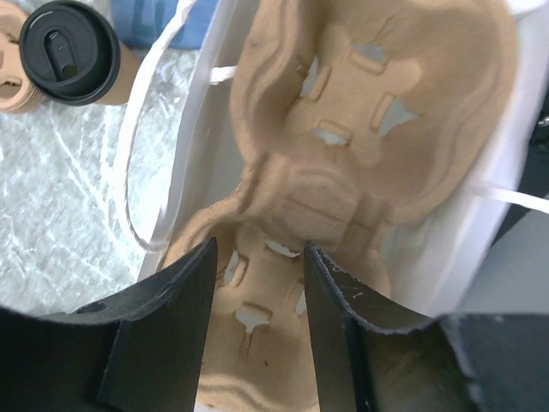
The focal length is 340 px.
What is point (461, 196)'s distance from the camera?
13.8cm

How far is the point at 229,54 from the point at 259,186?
0.179 feet

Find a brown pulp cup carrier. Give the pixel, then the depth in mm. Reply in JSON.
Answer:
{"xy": [360, 129], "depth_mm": 173}

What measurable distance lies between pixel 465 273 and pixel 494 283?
1.046 feet

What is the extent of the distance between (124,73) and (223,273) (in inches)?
9.66

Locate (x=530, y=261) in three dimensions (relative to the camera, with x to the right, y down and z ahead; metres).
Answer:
(0.302, 0.062, 0.390)

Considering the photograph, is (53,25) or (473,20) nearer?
(473,20)

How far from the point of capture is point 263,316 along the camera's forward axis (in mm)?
190

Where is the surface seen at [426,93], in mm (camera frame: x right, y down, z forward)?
(70, -52, 152)

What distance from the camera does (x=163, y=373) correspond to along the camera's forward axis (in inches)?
3.14

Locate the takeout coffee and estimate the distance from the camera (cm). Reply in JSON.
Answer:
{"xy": [69, 53], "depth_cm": 28.7}

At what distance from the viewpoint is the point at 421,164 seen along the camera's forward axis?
0.146 meters

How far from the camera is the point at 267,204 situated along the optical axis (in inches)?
5.77

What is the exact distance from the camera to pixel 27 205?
412mm

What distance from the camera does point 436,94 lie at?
14.6 centimetres

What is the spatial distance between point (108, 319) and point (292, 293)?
0.450 feet

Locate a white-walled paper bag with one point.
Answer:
(193, 146)

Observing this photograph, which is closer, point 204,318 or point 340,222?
point 204,318

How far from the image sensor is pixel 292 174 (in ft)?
0.472

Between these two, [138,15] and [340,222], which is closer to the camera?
[340,222]
